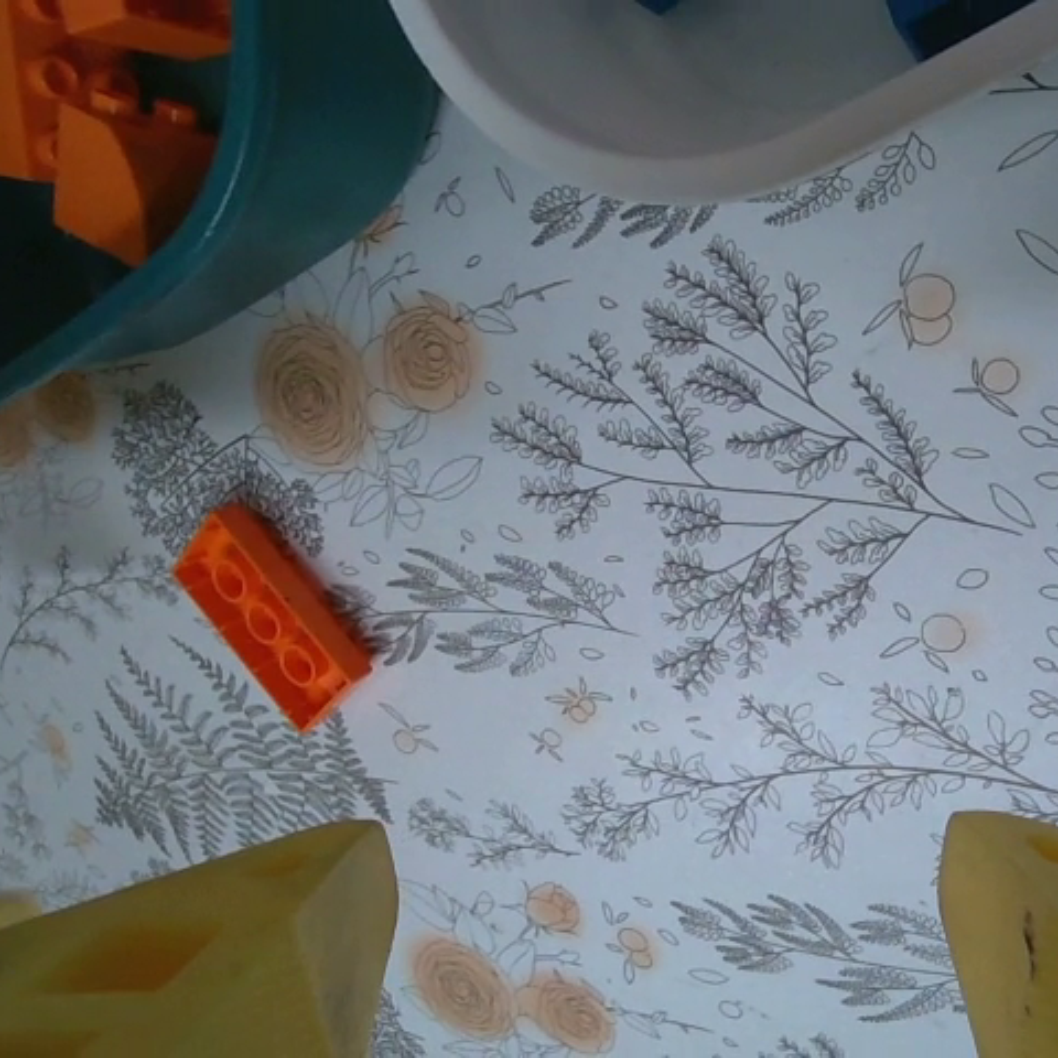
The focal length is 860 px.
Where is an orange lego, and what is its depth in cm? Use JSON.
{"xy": [245, 583], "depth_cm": 24.7}
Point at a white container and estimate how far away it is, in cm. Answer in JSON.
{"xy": [710, 100], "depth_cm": 16.7}
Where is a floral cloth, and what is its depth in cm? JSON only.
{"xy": [799, 523], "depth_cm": 18.9}
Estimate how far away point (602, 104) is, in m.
0.132
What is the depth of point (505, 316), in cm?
20.3
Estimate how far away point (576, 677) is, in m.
0.225
